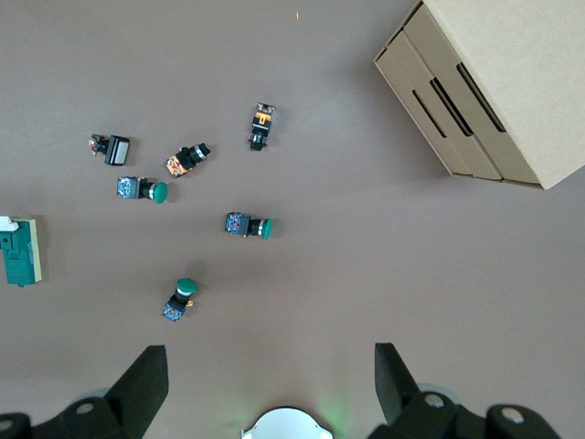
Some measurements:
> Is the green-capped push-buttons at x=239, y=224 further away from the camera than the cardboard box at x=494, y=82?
Yes
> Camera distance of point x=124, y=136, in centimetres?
62 cm
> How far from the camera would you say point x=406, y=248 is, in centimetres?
65 cm
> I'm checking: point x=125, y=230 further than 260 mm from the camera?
Yes
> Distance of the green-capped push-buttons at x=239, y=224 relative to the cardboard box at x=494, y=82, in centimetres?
42 cm
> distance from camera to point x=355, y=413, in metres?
0.72 m
